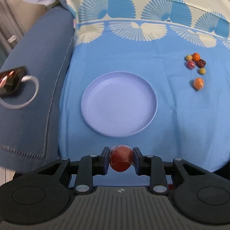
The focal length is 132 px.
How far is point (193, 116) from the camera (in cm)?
33.9
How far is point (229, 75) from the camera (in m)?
0.404
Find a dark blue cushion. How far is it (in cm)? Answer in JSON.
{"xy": [37, 61], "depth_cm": 27.3}
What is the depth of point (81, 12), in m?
0.436
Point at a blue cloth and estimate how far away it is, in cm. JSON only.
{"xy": [170, 109], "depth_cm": 35.0}
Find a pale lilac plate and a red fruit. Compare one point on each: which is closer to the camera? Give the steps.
Pale lilac plate: pixel (90, 98), depth ≈ 35.8 cm
Red fruit: pixel (120, 161), depth ≈ 13.6 cm
Compare the depths: 13.6 < 35.8
Answer: red fruit
